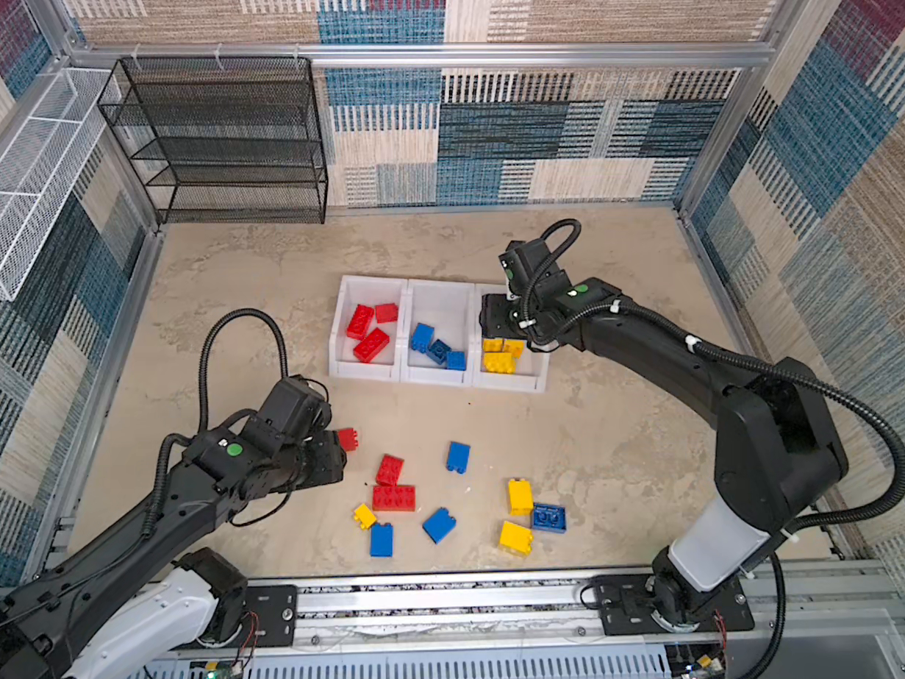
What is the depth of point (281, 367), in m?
0.744
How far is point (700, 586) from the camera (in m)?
0.626
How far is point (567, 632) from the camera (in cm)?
74.6
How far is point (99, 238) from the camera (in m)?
1.064
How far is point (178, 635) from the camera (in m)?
0.601
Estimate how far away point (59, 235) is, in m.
0.941
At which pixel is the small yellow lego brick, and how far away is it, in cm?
(365, 518), 81.9 cm
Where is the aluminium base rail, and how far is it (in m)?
(415, 631), 0.743 m
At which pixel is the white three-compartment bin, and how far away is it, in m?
(383, 326), 1.020 m
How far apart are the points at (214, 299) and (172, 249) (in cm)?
18.4
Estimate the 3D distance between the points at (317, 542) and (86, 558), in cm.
40.8
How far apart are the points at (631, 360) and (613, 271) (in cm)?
56.7
